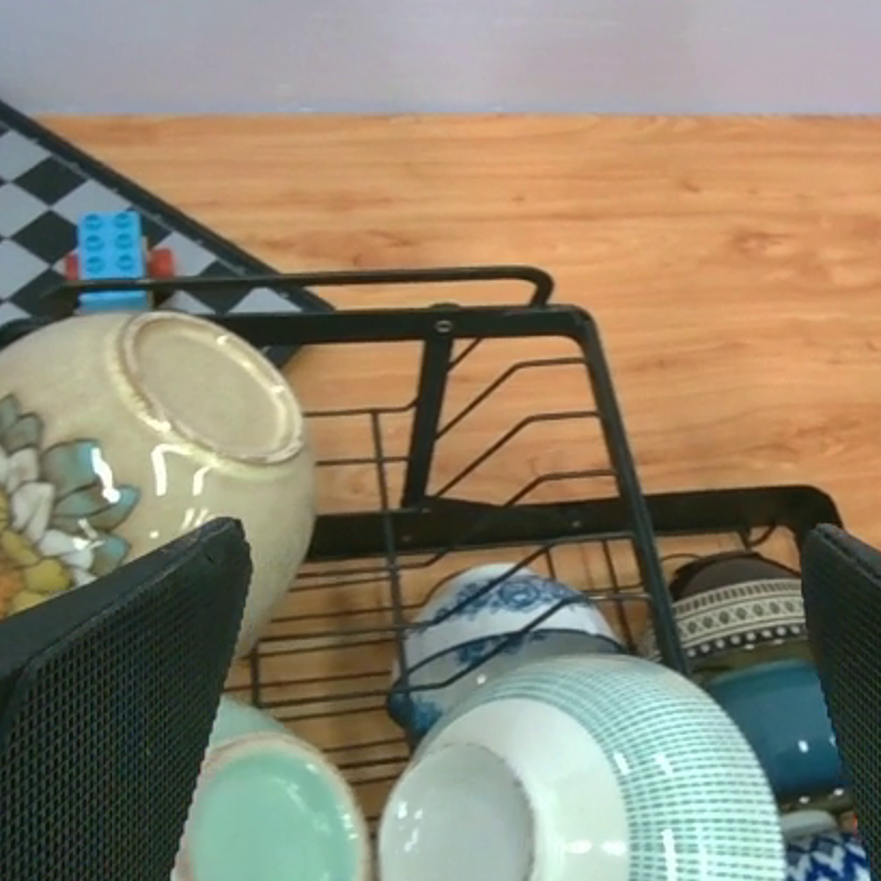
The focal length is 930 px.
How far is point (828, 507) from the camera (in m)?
0.544
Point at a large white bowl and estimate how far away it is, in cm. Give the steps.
Location: (580, 806)
Opposite edges: (390, 794), (767, 794)
Apparent size = 767 - 390 = 377 px
Physical size ≈ 9.2 cm
Distance = focal length × physical size / apparent size = 930 × 9.2 / 377 = 22.7 cm
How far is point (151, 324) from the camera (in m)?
0.258
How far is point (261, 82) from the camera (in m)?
0.699
